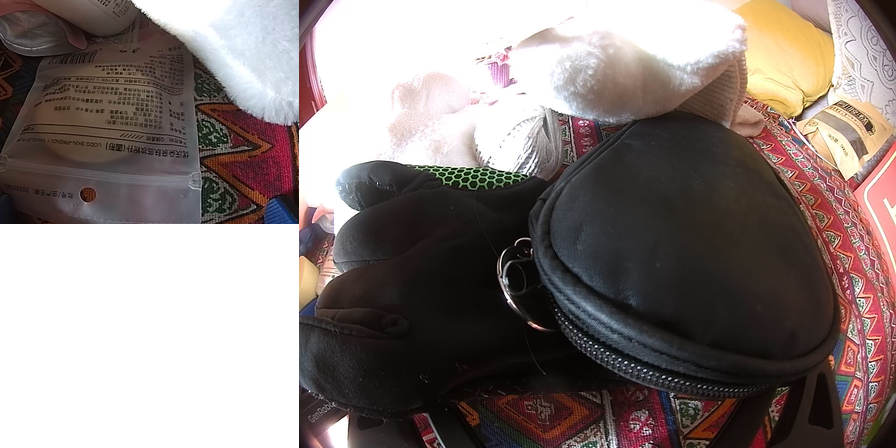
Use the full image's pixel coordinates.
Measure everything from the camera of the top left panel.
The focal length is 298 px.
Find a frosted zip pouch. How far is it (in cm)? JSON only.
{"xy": [107, 149], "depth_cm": 10.8}
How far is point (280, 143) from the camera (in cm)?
12.1
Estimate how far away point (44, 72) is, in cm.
14.3
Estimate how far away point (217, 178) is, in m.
0.112
